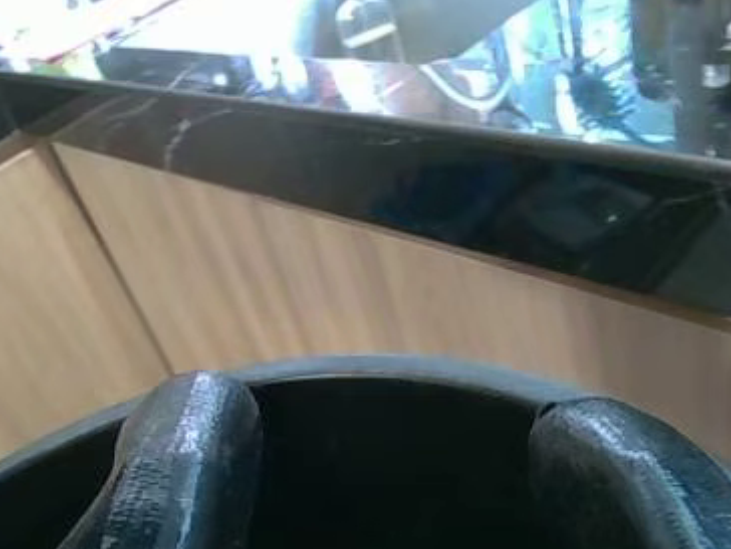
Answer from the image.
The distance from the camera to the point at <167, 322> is 125 centimetres.
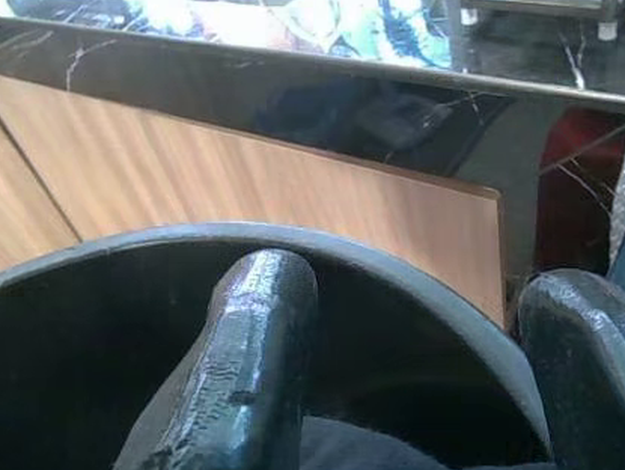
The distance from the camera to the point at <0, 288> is 23 centimetres.
